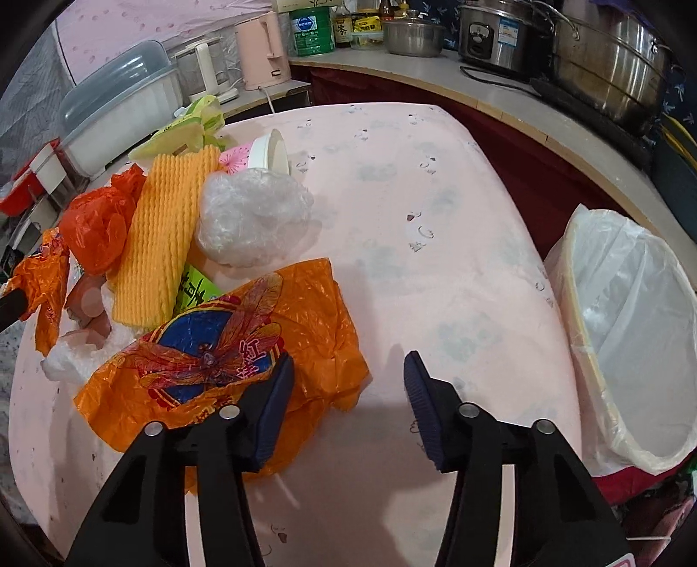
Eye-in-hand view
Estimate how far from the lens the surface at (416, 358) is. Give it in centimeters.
It's about 10.5 cm away.
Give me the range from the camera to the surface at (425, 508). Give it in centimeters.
Its depth is about 9.2 cm.
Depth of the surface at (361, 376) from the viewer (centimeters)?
11.0 cm.
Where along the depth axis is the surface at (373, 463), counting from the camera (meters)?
0.108 m, roughly.
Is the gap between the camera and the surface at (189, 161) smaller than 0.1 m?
No
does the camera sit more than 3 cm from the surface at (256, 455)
Yes
